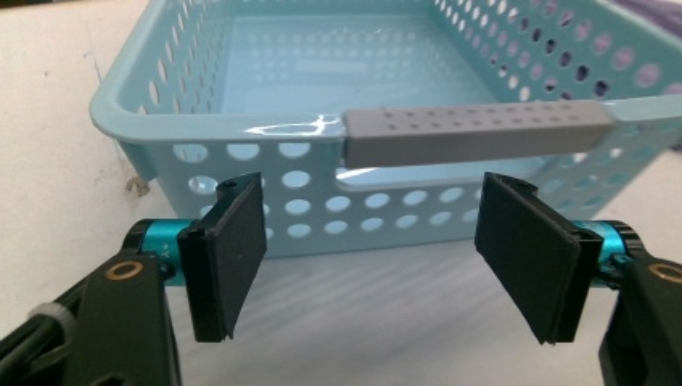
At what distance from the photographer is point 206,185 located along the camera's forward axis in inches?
4.50

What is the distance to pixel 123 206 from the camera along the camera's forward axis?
18.1cm

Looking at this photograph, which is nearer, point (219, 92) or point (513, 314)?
point (513, 314)

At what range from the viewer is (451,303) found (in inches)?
6.04

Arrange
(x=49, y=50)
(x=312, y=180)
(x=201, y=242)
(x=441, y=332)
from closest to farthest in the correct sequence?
(x=201, y=242) < (x=312, y=180) < (x=441, y=332) < (x=49, y=50)

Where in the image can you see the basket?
[386,105]

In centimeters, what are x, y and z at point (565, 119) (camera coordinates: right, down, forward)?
(6.3, -2.1, 9.7)

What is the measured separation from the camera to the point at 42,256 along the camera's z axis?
0.522 ft

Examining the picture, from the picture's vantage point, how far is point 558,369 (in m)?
0.14

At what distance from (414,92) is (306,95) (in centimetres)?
8.2

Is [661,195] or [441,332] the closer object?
[441,332]

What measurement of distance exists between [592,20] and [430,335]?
0.18 meters

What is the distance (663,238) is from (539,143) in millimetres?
148

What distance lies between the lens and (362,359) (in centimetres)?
13.6

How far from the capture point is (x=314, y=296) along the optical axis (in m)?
0.15

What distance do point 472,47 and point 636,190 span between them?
0.16 m

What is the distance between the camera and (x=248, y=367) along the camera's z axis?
0.433 ft

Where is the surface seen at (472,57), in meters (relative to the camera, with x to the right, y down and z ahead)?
(0.107, -0.112, 0.285)
